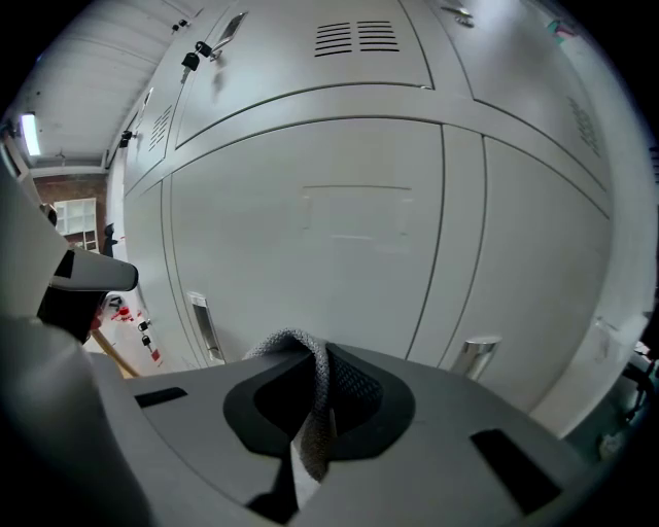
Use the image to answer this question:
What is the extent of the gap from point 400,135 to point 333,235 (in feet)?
0.246

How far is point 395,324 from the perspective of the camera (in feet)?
0.330

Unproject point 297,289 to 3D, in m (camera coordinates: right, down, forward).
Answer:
(-0.023, 0.017, 0.111)

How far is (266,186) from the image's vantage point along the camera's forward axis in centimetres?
9.8

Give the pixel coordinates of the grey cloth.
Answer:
(322, 396)

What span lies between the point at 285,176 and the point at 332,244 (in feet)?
0.182

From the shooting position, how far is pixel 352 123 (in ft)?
0.249

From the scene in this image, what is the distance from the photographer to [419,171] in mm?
75

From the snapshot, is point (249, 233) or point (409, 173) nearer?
point (409, 173)

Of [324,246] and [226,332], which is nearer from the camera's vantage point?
[324,246]

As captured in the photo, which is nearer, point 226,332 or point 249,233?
point 249,233

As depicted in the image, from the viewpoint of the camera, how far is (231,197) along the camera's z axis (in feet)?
0.349

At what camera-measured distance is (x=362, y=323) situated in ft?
0.348

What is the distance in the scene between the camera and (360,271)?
0.098 metres

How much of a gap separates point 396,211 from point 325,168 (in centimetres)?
5.0

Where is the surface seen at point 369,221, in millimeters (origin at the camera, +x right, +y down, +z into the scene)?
(24, -26, 89)

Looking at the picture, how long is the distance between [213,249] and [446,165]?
18.8 cm

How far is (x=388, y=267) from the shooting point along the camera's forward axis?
0.305ft

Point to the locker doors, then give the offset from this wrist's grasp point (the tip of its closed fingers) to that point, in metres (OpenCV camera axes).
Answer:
(350, 226), offset (0.020, -0.077, -0.014)
